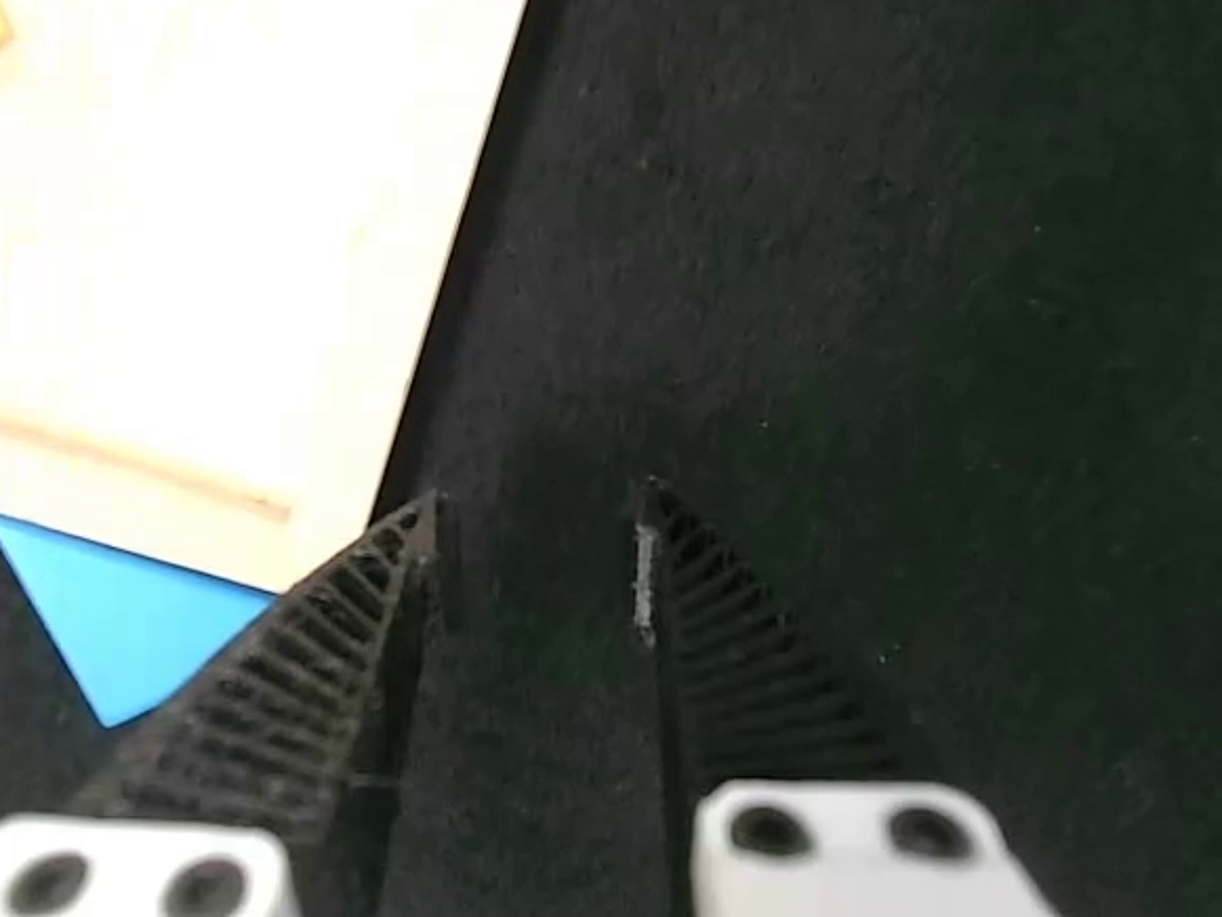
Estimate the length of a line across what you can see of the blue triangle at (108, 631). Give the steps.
True span ≈ 2.3 cm
Endpoints: (88, 704), (131, 554)
Span in pixels = √((131 − 88)² + (704 − 554)²) = 156 px
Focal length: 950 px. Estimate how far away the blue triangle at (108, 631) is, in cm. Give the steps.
Depth = focal length × true span ÷ span in pixels = 950 × 2.3 ÷ 156 = 14.0 cm
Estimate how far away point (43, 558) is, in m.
0.136
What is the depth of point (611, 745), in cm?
15.2
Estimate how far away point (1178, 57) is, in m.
0.141
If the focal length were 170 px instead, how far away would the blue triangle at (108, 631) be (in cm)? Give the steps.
Depth = focal length × true span ÷ span in pixels = 170 × 2.3 ÷ 156 = 2.5 cm
